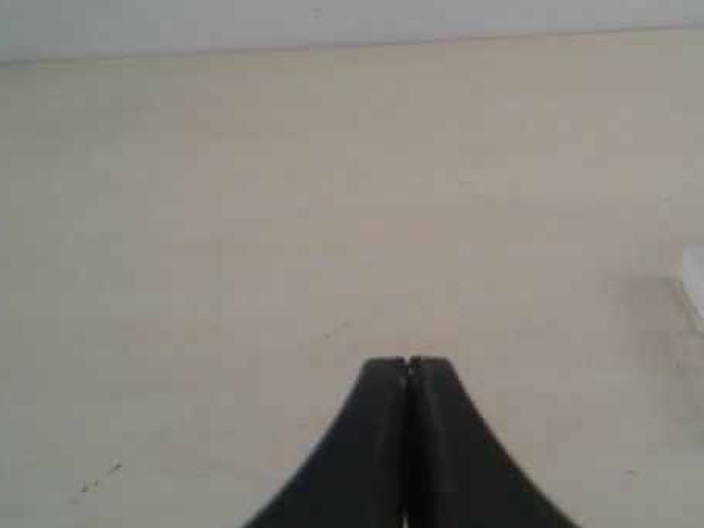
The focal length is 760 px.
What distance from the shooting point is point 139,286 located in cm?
41.4

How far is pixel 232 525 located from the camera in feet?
0.99

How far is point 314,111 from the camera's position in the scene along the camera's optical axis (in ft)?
1.84

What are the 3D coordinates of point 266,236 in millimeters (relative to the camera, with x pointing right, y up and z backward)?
(-49, 16, -441)

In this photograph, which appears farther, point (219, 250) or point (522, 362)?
point (219, 250)

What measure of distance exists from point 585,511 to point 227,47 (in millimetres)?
481

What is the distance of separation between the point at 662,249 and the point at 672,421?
0.12 metres

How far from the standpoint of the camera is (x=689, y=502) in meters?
0.29

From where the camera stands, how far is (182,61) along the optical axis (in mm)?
640

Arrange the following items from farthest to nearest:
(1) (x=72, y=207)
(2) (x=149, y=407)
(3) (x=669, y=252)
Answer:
1. (1) (x=72, y=207)
2. (3) (x=669, y=252)
3. (2) (x=149, y=407)

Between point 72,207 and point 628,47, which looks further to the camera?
point 628,47

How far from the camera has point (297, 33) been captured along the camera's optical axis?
632 mm

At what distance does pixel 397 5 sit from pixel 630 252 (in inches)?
12.41

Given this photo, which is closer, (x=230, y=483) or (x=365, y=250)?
(x=230, y=483)

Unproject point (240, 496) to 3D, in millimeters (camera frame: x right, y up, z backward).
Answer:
(-43, -90, -312)

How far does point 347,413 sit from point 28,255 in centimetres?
38.9

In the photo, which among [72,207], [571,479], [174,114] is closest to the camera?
[571,479]

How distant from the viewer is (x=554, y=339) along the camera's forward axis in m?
0.36

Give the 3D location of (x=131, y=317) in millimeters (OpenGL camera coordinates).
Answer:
(-110, -26, -396)

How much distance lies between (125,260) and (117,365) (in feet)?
0.27

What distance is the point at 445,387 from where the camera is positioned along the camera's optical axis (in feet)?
0.35

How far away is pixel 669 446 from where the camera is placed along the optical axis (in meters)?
0.31

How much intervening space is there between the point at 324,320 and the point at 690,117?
318mm
